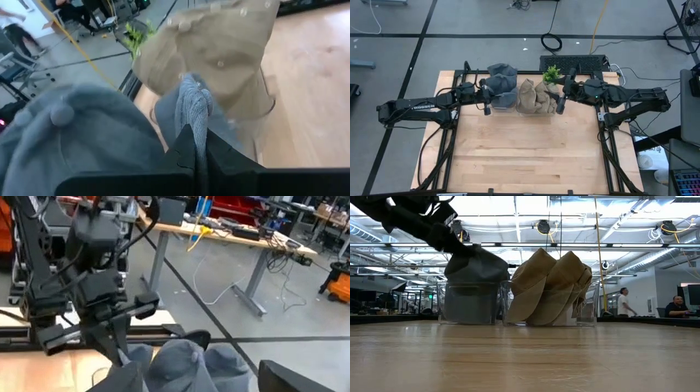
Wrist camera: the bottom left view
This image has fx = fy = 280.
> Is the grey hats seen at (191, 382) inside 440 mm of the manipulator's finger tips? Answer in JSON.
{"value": true}
